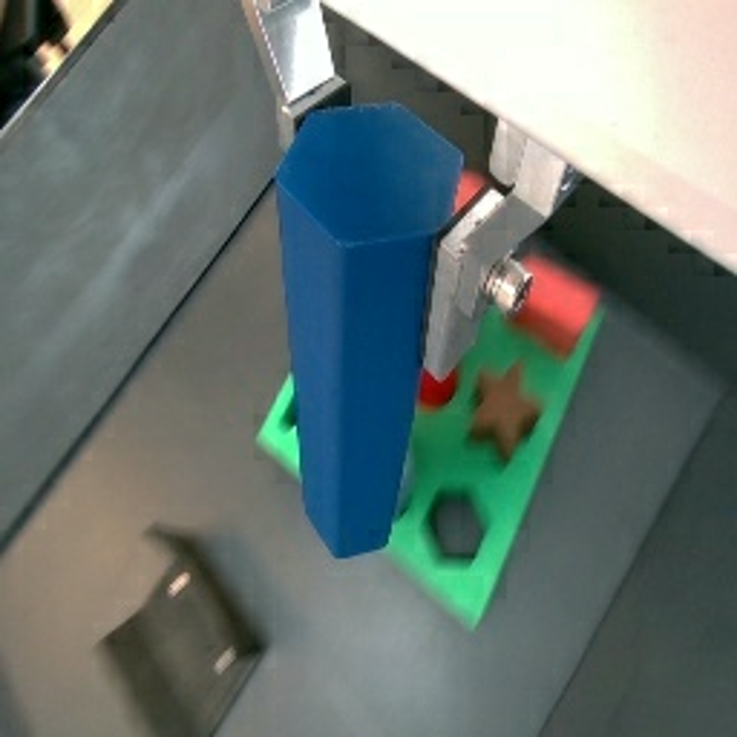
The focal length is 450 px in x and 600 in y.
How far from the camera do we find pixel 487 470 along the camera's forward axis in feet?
1.25

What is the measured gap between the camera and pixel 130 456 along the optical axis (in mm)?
504

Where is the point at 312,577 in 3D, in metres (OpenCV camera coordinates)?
(-0.046, 0.152, 0.434)

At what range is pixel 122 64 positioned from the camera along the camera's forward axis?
0.49 m

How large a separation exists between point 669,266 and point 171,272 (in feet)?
1.68

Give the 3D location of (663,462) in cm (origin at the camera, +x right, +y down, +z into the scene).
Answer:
(27.4, 6.4, 40.2)

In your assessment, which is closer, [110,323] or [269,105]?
[110,323]

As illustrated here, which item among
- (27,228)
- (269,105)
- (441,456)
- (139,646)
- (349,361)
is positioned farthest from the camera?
(269,105)

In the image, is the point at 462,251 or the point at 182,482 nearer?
the point at 462,251

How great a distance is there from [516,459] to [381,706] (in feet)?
0.67

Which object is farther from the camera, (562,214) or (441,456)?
(562,214)

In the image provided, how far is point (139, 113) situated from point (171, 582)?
38.4cm

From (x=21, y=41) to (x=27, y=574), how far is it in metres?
0.59

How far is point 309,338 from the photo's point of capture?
0.461 ft

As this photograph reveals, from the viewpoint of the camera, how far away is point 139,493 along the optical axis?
1.611 feet

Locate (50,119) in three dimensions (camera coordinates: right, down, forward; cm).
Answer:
(-32.7, -19.7, 47.0)

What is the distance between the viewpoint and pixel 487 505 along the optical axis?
0.37 m

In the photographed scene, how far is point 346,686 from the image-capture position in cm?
40.4

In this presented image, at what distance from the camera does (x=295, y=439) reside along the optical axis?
0.42 m

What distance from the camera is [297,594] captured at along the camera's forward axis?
1.421 feet

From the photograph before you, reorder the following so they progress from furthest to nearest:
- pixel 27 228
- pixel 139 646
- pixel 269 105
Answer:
1. pixel 269 105
2. pixel 27 228
3. pixel 139 646

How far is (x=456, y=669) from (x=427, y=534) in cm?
9.2

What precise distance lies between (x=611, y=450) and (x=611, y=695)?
0.15 m
